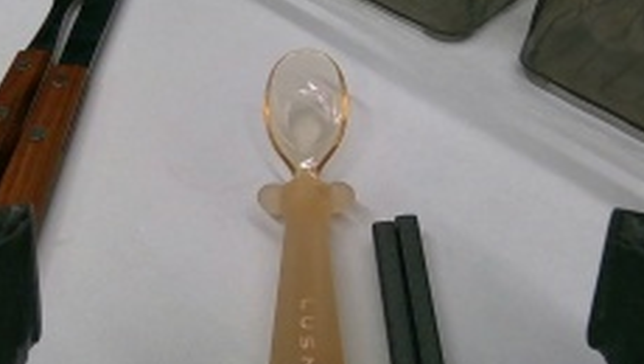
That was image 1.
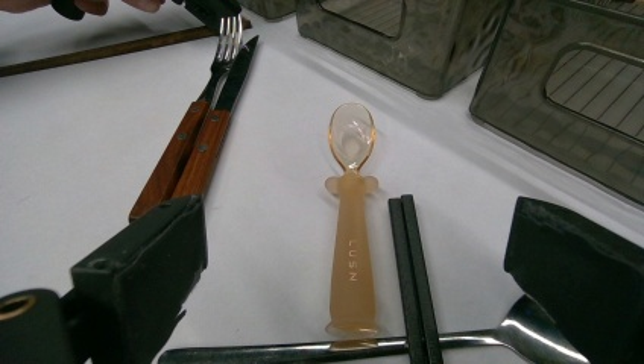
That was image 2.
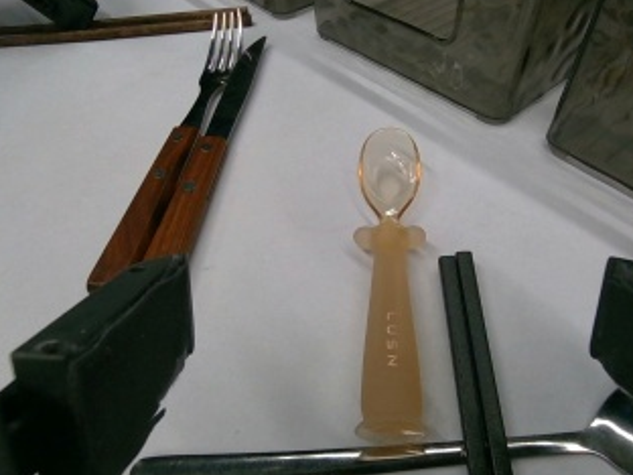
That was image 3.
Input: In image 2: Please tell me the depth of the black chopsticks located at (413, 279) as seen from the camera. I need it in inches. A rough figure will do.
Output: 6 inches
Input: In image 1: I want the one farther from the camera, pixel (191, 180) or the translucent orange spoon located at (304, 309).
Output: Pixel (191, 180)
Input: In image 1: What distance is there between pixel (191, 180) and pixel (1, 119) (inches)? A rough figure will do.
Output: 3 inches
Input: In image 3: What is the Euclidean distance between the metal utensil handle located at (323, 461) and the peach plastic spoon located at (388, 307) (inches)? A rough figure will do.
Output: 2 inches
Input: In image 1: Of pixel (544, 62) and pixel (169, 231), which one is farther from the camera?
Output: Pixel (544, 62)
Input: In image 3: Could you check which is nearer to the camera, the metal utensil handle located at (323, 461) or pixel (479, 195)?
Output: The metal utensil handle located at (323, 461)
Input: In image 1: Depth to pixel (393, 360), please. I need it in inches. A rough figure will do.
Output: 6 inches
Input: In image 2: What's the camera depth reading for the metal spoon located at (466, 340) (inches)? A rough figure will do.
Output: 5 inches
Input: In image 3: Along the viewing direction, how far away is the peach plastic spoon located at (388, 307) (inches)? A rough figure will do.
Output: 6 inches
